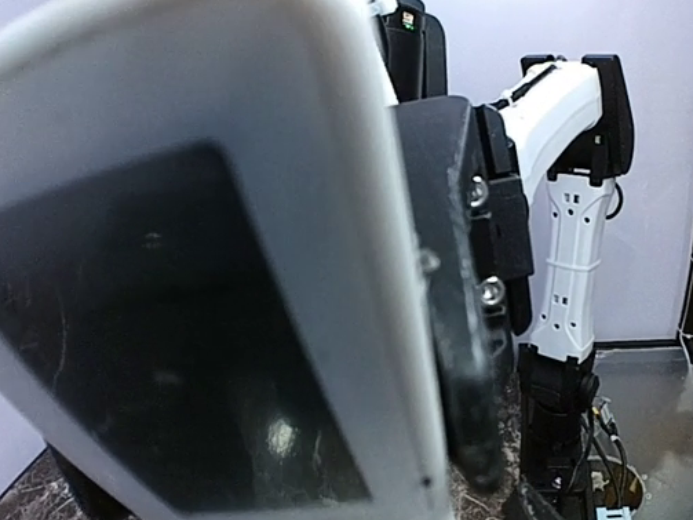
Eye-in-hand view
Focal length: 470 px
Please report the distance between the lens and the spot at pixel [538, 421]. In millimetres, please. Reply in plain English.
I'd estimate 504mm.
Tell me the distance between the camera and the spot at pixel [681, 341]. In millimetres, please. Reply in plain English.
It's roughly 645mm from the lens.
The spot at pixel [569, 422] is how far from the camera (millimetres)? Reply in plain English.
It's 484mm away.
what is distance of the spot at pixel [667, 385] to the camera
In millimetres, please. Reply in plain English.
That's 579mm.
